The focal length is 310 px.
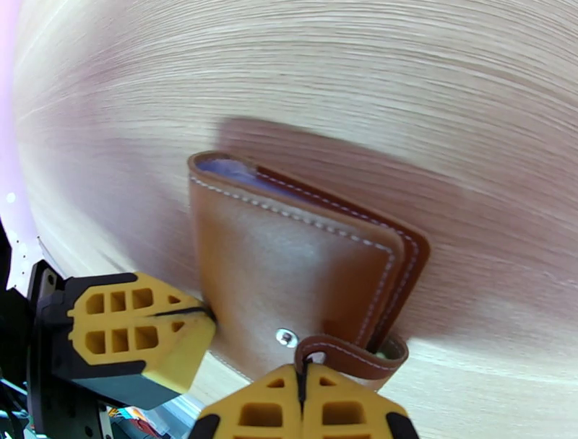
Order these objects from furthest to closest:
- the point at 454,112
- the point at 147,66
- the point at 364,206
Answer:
1. the point at 147,66
2. the point at 364,206
3. the point at 454,112

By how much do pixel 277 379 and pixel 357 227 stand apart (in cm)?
4.8

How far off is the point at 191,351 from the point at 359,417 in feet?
0.256

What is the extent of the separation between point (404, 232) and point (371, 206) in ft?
0.039

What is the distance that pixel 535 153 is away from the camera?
0.053 meters

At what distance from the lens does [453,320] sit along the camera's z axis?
8.3 centimetres

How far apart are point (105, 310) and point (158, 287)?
1.11 inches

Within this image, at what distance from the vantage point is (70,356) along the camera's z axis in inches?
3.40

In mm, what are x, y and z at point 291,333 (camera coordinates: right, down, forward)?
(-2, 35, 97)

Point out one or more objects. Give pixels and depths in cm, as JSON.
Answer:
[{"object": "card holder", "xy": [289, 267], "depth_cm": 8.3}, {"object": "small metal stud", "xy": [287, 336], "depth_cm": 9.9}]

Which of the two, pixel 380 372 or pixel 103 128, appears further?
pixel 103 128

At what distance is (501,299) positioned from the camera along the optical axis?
7.2 cm

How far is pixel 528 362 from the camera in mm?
73

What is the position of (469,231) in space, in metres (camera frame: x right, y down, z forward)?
(0.045, 0.001, 0.071)

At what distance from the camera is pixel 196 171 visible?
8.6cm

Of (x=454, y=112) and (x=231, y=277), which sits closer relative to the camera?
(x=454, y=112)

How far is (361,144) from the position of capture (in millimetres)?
76

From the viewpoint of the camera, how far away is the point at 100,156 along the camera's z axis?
0.502ft
